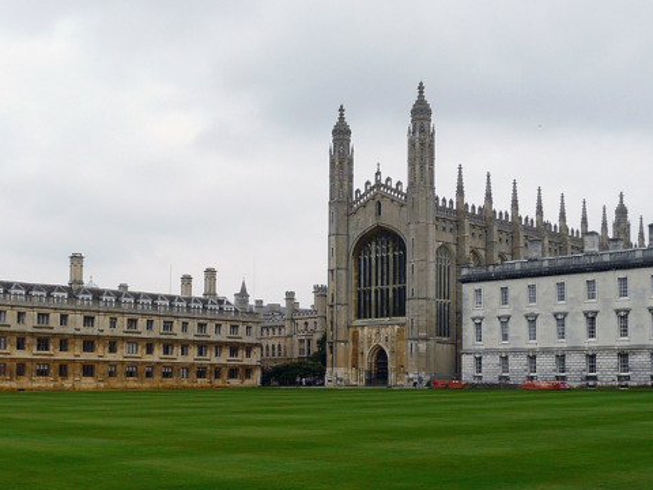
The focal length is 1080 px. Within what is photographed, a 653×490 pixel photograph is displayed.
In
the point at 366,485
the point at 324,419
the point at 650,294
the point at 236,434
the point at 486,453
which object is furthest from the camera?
the point at 650,294

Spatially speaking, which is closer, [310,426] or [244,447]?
[244,447]

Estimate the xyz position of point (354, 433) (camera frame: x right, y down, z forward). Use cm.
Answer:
(70, 476, 2730)

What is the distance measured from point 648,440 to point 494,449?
452 centimetres

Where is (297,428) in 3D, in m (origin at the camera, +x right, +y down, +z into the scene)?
(-0.80, 4.99, 29.37)

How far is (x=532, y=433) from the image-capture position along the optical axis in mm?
27248

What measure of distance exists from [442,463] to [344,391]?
52776 mm

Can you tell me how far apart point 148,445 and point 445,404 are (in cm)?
2205

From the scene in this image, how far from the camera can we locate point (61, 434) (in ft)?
89.1

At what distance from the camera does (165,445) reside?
23.9 metres

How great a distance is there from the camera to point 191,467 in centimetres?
1976

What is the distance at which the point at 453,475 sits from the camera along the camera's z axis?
18.7m

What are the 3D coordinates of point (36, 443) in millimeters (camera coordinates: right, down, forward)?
(-6748, 4601, 24751)

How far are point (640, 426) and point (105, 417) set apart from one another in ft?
54.7

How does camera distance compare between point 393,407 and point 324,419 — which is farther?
point 393,407

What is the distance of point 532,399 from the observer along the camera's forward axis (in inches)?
1973

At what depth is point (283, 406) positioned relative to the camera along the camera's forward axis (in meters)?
43.6

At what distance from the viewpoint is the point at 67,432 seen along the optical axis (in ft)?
92.1

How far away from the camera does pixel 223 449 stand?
2294 centimetres

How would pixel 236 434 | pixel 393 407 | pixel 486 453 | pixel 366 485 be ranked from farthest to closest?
pixel 393 407
pixel 236 434
pixel 486 453
pixel 366 485

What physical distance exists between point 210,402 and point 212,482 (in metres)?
31.5

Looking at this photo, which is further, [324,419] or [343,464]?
[324,419]

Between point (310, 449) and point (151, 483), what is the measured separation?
5.98 m
